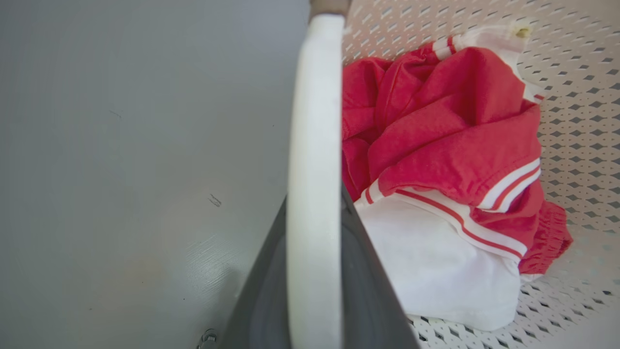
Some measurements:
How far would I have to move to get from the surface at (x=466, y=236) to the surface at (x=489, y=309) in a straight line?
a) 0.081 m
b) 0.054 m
b)
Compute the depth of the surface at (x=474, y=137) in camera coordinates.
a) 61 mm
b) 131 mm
b)
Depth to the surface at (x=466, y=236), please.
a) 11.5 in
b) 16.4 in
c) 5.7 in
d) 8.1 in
c)
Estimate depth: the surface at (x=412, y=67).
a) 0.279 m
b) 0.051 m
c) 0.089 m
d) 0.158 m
d)
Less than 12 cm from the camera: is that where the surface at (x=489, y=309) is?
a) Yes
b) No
b)
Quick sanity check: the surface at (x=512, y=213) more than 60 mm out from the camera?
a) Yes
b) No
a)
